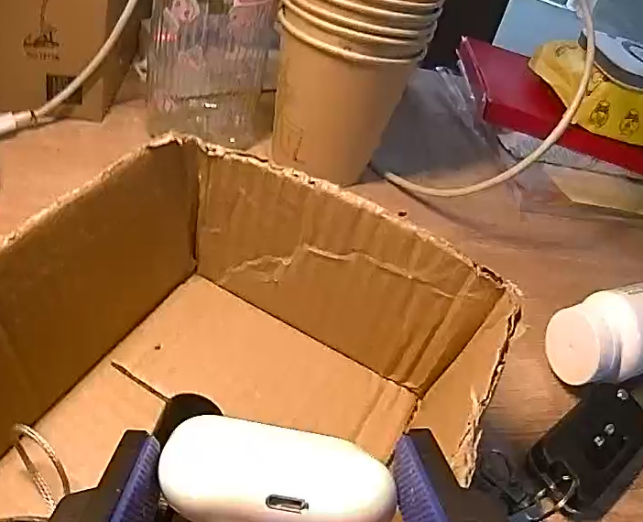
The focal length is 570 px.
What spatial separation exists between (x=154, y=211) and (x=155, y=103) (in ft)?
0.351

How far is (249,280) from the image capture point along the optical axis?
0.711 feet

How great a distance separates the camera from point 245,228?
0.204 meters

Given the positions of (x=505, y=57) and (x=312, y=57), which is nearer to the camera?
(x=312, y=57)

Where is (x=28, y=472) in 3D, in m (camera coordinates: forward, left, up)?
(0.154, 0.093, -0.067)

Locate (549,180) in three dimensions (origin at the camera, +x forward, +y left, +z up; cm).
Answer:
(35.5, -15.3, 5.5)

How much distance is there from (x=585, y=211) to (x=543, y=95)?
8.9 centimetres

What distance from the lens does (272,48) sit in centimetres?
26.6

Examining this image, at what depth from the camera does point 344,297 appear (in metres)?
0.200

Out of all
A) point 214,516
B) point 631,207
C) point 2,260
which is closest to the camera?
point 214,516

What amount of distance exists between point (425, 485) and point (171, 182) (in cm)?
13.8

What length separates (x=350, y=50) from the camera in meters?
0.233

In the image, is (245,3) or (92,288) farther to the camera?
(245,3)

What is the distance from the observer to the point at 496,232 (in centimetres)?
30.5

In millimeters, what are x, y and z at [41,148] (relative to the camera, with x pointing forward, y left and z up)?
(268, 146, 61)

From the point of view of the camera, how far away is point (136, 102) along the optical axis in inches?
12.47

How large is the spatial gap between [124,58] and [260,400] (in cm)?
21.4

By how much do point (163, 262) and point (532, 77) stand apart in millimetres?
317

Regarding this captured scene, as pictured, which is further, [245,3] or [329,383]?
[245,3]

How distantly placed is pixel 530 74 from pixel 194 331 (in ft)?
1.063

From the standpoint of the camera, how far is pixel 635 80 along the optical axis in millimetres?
319

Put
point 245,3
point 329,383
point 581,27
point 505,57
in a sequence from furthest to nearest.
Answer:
point 581,27 → point 505,57 → point 245,3 → point 329,383

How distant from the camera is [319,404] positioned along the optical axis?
19.7cm
